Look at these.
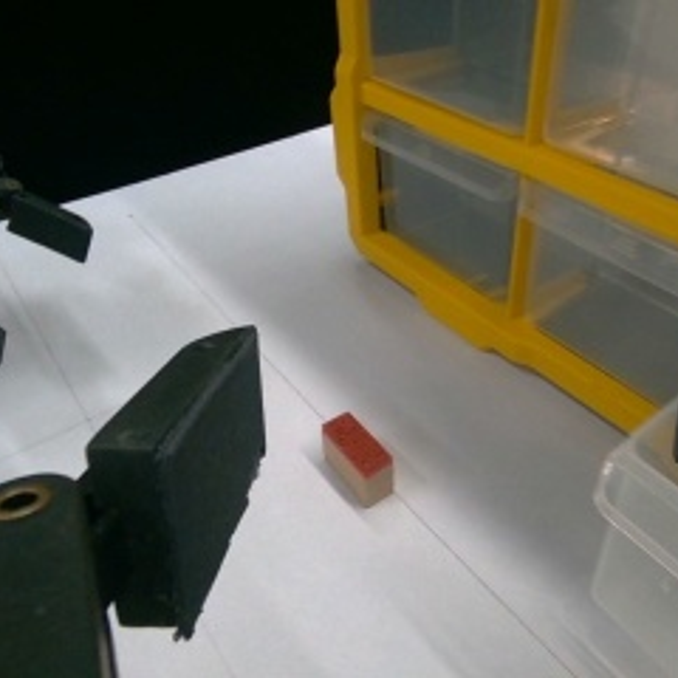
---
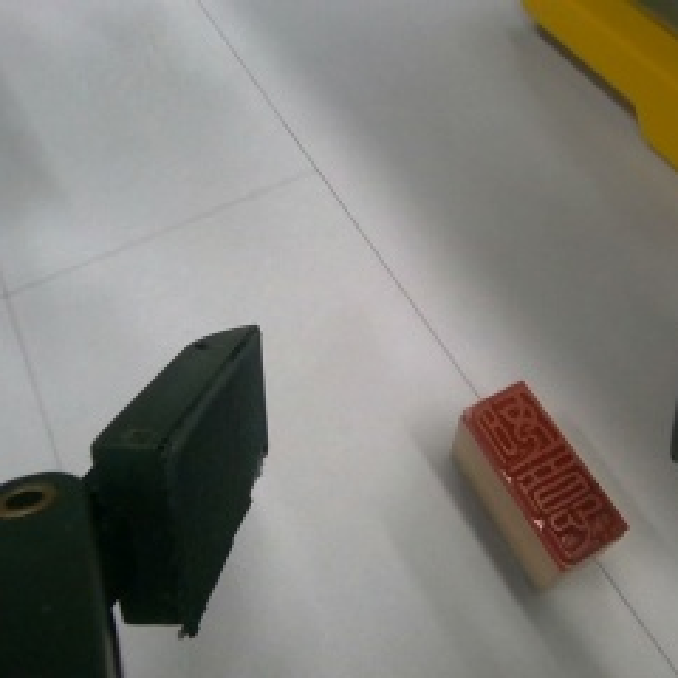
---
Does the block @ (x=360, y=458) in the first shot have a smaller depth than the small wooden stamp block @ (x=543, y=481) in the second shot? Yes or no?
no
